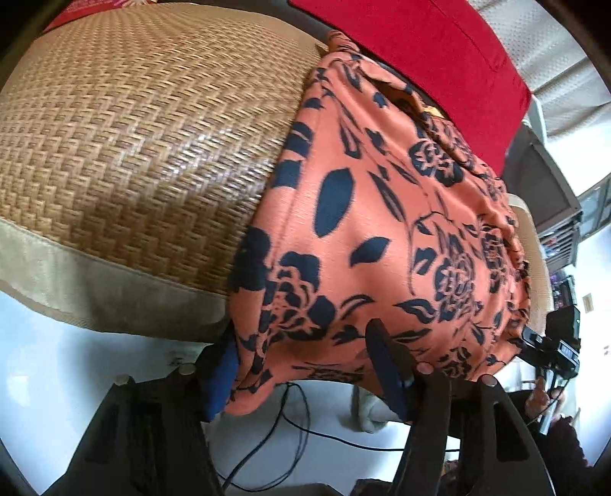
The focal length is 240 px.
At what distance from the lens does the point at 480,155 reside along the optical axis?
0.563 m

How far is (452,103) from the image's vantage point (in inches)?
17.37

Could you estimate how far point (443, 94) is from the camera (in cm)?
42.4

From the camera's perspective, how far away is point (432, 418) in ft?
0.166

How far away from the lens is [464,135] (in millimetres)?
514

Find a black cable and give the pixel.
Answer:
(298,420)

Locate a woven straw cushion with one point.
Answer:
(134, 134)

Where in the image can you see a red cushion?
[439,57]

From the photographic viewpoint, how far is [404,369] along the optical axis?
7.6 cm

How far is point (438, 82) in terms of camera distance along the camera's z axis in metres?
0.400

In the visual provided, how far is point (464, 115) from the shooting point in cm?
46.4
